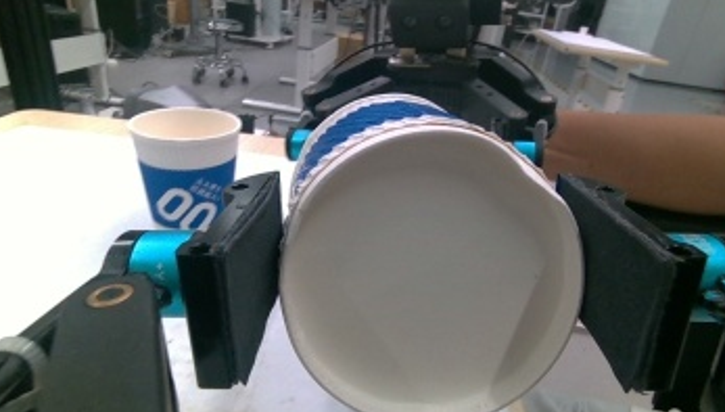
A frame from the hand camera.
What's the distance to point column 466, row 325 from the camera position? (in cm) 9.3 centimetres
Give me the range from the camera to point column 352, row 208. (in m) 0.089 metres
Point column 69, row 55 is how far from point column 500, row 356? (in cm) 261.0 centimetres
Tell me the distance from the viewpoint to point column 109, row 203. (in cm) 40.3 centimetres
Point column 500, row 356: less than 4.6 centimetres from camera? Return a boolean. false
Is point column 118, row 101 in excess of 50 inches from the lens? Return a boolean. true
